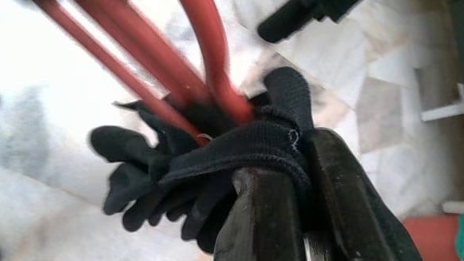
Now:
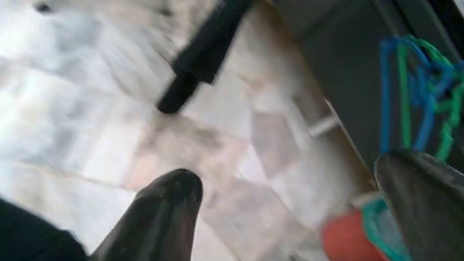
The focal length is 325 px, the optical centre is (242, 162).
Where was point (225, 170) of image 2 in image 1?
hidden
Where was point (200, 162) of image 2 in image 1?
hidden
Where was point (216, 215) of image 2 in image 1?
hidden
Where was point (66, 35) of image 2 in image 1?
out of view
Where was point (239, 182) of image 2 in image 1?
hidden
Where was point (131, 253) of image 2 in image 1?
on the gripper
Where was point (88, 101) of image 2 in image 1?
hidden
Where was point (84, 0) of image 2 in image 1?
out of view
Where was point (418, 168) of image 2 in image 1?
on the gripper
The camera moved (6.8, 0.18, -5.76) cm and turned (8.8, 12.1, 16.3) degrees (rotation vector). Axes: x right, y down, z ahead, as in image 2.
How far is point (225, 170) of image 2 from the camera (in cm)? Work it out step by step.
In image 1: hidden, so can't triangulate
Depth ≈ 112.4 cm
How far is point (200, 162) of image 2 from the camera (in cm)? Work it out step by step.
In image 1: hidden, so can't triangulate
Depth ≈ 107.4 cm
